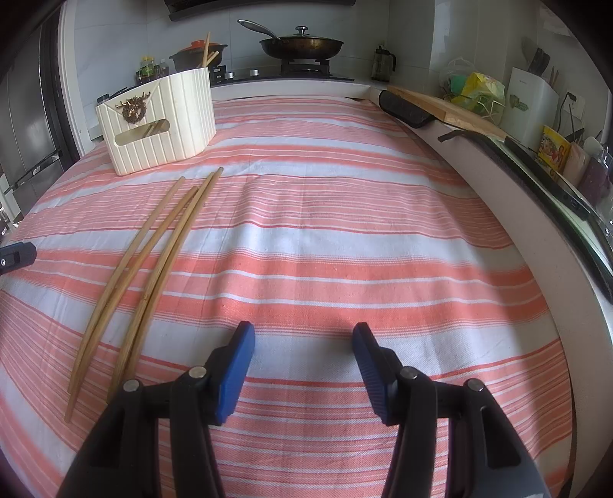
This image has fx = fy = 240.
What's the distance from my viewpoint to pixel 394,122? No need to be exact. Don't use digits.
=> forty-one centimetres
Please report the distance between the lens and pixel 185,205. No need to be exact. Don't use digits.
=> twenty centimetres
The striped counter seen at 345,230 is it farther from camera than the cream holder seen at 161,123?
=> no
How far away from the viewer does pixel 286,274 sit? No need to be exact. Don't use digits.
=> fifteen centimetres
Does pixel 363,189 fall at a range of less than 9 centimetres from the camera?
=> no
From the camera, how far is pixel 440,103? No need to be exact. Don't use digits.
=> thirty-one centimetres
